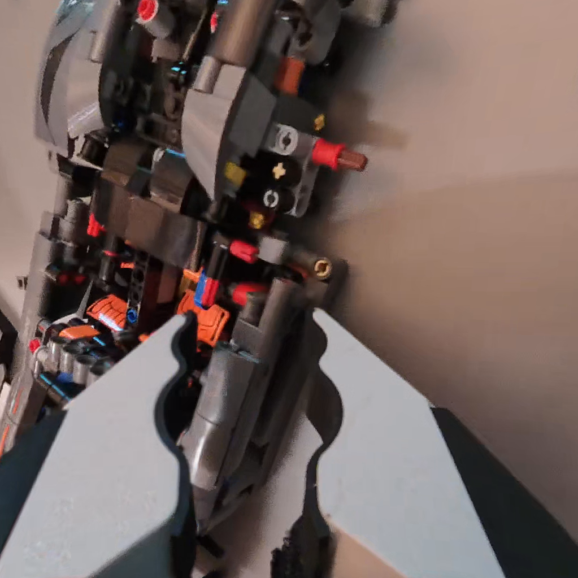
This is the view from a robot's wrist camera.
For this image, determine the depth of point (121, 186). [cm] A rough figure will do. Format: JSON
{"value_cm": 16}
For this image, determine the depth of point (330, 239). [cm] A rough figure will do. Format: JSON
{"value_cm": 16}
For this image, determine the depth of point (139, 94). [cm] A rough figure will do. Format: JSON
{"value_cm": 16}
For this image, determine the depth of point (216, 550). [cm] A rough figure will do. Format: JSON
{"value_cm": 20}
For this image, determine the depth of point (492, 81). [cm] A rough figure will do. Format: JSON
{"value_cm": 14}
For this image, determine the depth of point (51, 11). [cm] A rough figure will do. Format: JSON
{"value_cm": 24}
